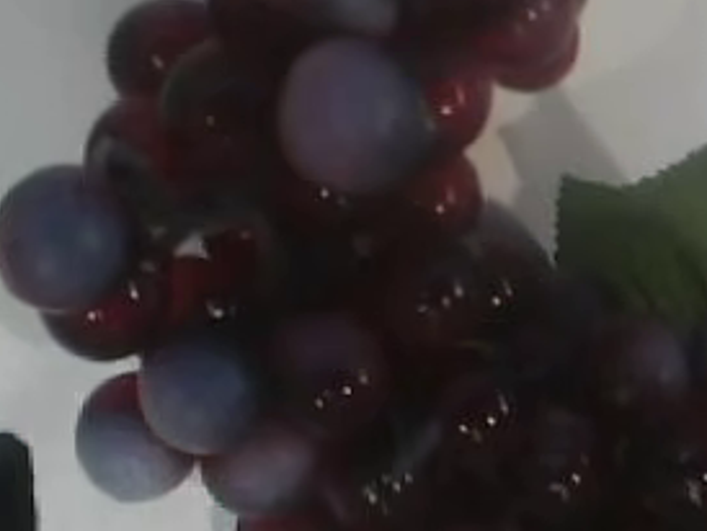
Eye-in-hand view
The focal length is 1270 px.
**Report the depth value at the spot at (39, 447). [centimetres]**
Approx. 23.0 centimetres.

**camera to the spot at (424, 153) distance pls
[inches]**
Approx. 6.1 inches.

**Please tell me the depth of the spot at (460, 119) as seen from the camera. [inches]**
Approx. 6.4 inches.

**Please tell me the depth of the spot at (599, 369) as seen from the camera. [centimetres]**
Approx. 19.8 centimetres.

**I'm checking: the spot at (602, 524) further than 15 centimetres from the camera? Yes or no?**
Yes.

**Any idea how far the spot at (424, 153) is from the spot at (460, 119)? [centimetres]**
Approx. 1.2 centimetres.

